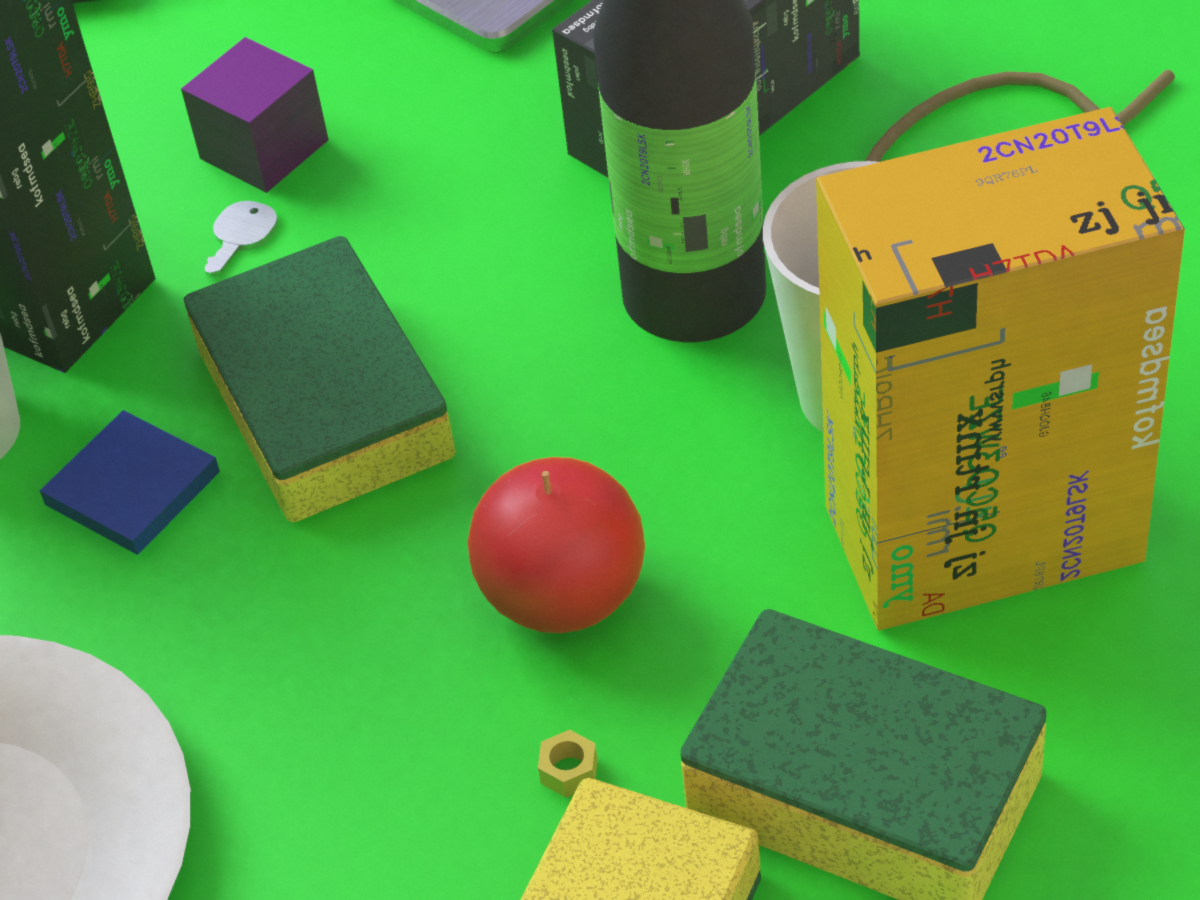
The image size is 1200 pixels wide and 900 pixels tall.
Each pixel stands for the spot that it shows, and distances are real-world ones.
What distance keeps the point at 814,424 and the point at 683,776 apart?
0.617 feet

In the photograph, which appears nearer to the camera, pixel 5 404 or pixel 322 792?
pixel 322 792

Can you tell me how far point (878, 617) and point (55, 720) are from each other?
30.1 cm

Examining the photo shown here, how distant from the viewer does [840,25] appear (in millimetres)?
1121

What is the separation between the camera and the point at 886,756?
0.852 m

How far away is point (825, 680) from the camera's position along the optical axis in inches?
34.42

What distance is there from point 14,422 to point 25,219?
0.282 ft

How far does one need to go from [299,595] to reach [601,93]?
0.222 m

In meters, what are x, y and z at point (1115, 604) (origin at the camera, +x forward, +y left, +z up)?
(0.934, -0.189, -0.056)

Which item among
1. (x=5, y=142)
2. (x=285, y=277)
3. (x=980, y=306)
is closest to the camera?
(x=980, y=306)

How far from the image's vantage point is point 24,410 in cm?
104.6

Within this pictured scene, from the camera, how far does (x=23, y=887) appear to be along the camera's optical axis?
889 mm

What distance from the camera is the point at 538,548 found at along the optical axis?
90.5 cm

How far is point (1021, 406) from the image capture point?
86.2cm

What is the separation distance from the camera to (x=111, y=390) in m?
1.050

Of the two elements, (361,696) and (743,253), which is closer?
(361,696)

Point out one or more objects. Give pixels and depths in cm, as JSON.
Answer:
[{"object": "key", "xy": [240, 232], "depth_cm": 110.1}, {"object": "sponge", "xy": [319, 378], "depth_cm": 100.0}]

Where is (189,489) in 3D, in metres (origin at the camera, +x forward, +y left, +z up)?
(1.002, 0.161, -0.015)
